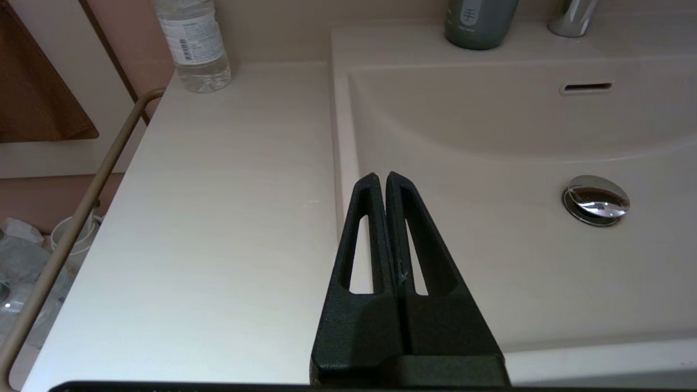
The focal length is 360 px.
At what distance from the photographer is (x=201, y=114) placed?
44.1 centimetres

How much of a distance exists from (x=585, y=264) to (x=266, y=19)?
481mm

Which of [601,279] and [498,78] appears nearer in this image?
[601,279]

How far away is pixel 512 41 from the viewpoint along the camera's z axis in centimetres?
44.9

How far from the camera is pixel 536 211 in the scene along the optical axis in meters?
0.42

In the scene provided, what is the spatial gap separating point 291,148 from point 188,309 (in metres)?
0.20

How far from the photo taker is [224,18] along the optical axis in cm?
47.0

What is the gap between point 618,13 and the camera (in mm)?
486

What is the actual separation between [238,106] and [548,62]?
0.38 m

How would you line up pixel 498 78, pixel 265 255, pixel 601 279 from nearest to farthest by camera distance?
1. pixel 265 255
2. pixel 601 279
3. pixel 498 78

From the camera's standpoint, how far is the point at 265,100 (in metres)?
0.46

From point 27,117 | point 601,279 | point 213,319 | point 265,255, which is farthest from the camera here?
point 27,117

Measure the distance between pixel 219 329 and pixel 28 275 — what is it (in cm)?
52.8

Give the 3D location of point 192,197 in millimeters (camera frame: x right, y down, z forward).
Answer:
(-151, 2, 347)

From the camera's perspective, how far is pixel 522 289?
35.4cm

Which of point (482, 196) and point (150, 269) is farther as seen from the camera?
point (482, 196)

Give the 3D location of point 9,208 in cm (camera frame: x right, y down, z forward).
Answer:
(-69.7, 2.5, 73.3)

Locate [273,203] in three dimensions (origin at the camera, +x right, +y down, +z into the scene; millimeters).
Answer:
(-71, 8, 343)

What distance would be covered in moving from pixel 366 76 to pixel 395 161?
105mm

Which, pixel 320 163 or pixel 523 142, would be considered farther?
pixel 523 142

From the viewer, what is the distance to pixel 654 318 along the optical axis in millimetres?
334

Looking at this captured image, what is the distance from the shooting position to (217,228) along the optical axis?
0.32 m

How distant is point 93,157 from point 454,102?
23.89 inches
